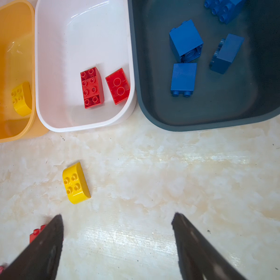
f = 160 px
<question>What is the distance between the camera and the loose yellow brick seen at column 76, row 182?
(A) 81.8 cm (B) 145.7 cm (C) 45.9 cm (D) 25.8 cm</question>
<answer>D</answer>
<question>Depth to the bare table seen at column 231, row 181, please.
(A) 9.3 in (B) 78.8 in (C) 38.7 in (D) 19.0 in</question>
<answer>A</answer>
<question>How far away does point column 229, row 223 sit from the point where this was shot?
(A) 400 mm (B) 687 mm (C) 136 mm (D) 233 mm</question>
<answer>D</answer>
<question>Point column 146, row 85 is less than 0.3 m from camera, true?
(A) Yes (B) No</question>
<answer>A</answer>
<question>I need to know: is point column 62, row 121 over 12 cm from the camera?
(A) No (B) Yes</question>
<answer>B</answer>
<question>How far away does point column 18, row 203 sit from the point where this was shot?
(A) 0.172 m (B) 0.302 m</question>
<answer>B</answer>
